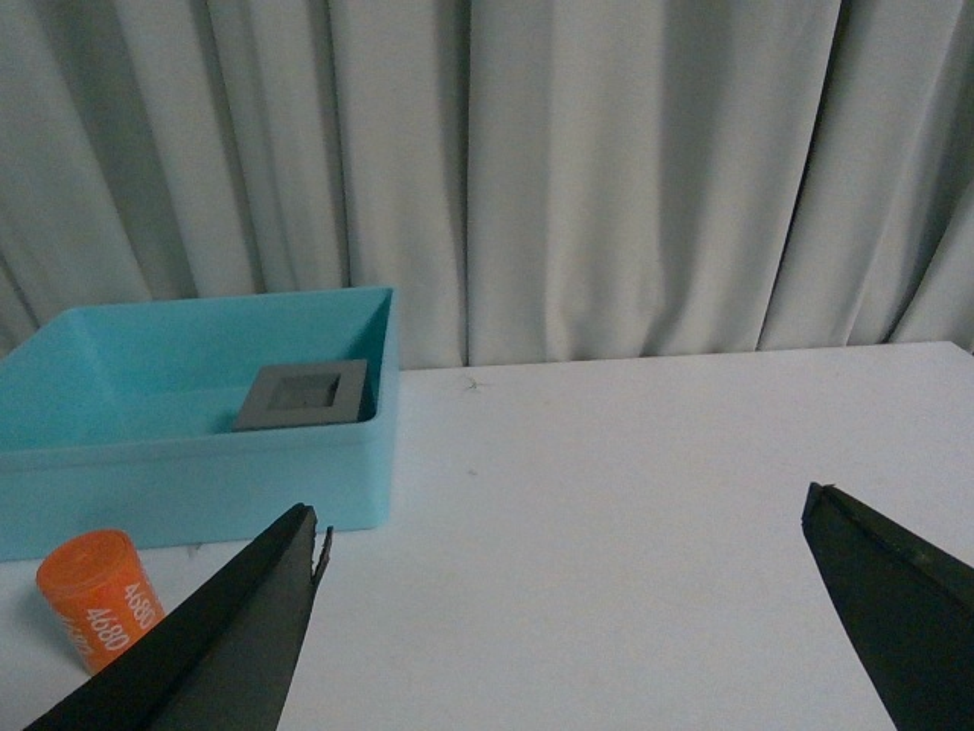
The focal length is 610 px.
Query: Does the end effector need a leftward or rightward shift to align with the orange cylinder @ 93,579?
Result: Left.
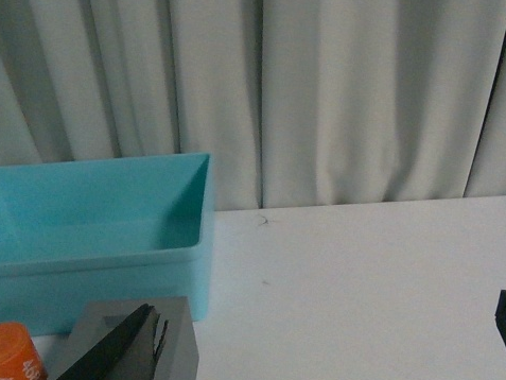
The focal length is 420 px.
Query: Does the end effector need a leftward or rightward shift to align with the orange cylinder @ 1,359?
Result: Left.
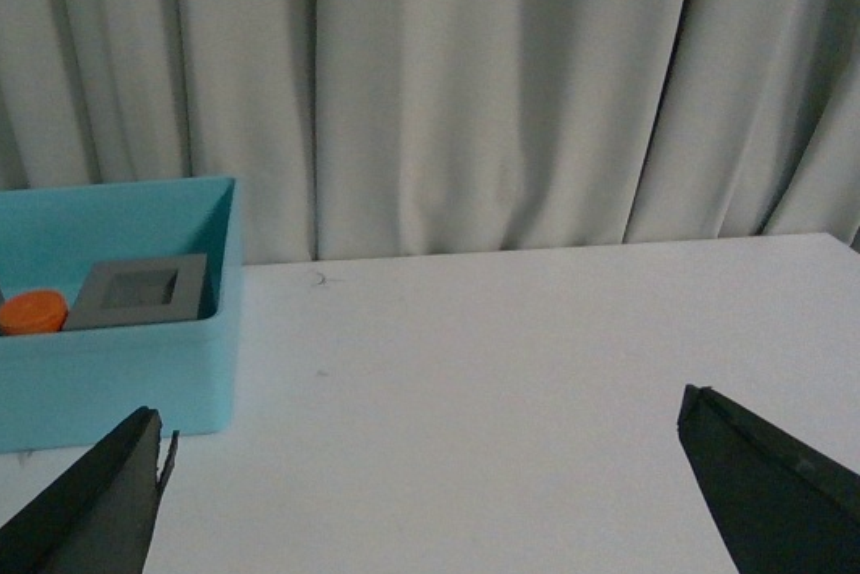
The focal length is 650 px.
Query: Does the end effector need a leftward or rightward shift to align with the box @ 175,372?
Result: Left.
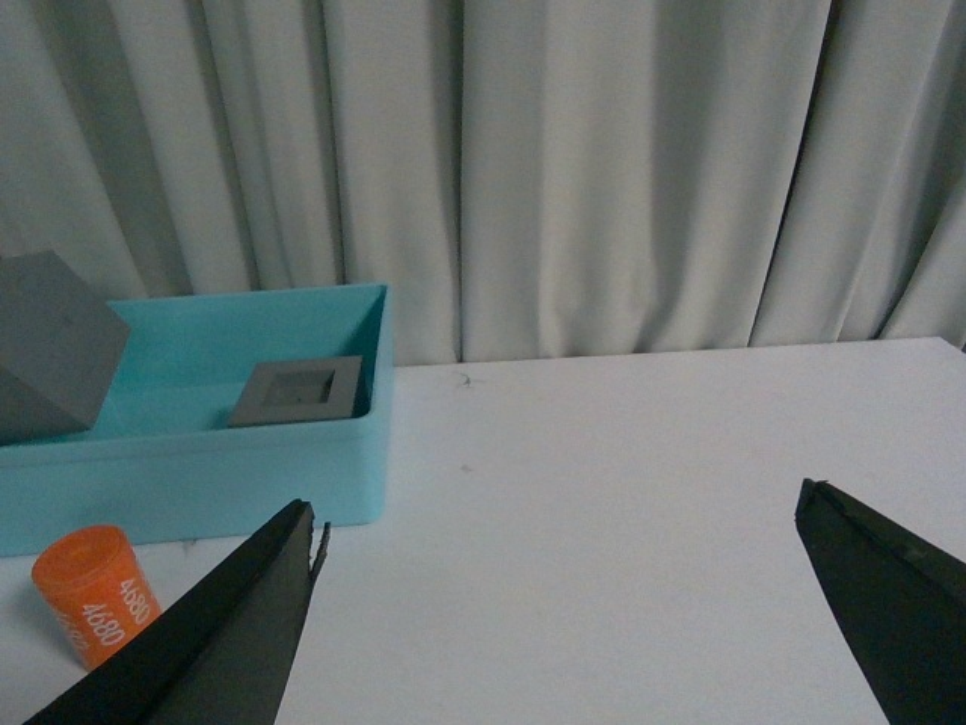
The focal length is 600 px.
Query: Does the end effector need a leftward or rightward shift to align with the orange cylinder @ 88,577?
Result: Left.
